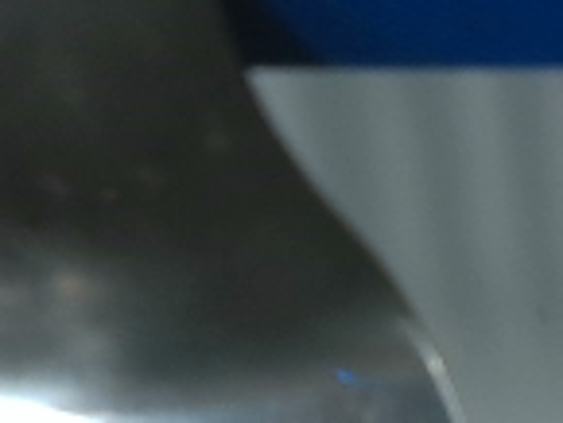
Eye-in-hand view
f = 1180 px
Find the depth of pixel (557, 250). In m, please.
0.163 meters or so.
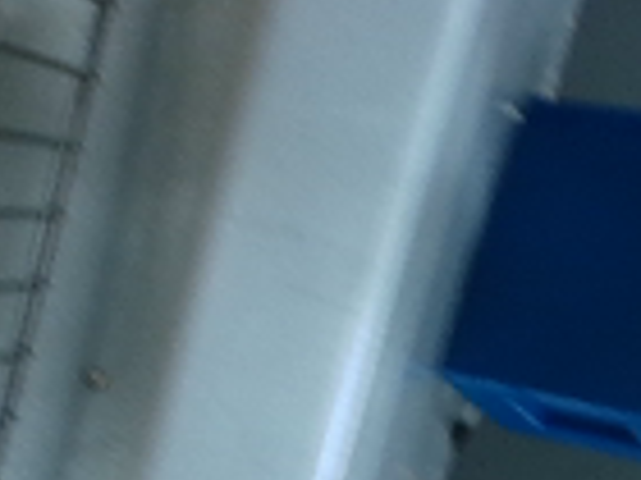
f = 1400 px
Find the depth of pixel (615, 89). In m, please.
0.485 meters or so.
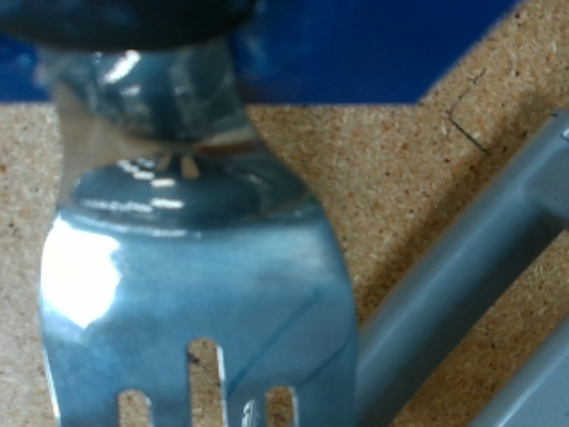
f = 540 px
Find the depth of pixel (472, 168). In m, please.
0.151 meters or so.
